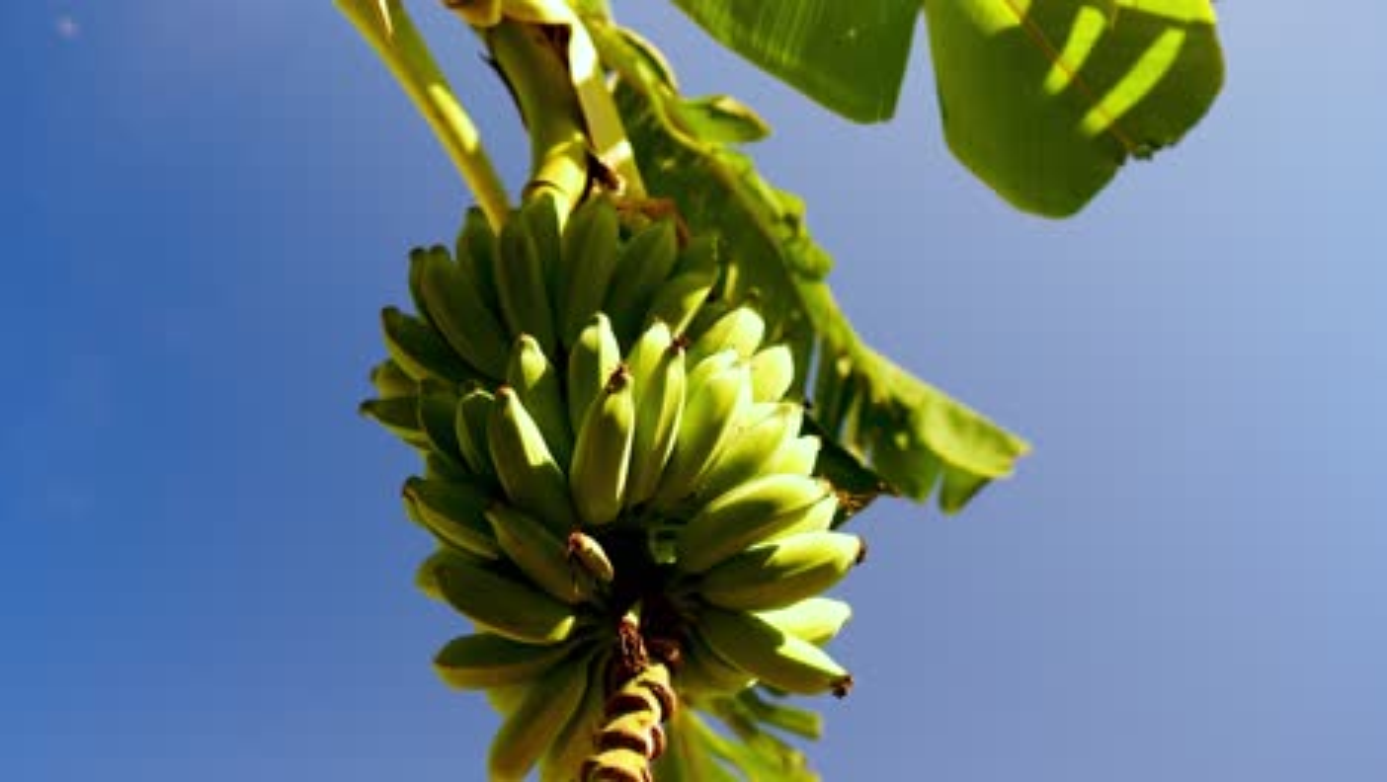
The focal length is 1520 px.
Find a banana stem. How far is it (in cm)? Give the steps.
Pixel: (543, 111)
Edge pixels: (517, 22), (570, 211)
Size in the image = √((570 − 517)² + (211 − 22)²) = 196 px
True size ≈ 15.4 cm
Distance = focal length × true size / size in the image = 1520 × 15.4 / 196 = 119.4 cm
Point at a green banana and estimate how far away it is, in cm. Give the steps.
Pixel: (653, 407)
Edge pixels: (641, 502), (662, 321)
Size in the image = √((662 − 641)² + (502 − 321)²) = 182 px
True size ≈ 11.0 cm
Distance = focal length × true size / size in the image = 1520 × 11.0 / 182 = 91.9 cm
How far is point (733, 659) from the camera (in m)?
0.90
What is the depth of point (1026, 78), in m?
1.30
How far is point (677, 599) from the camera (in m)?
0.90
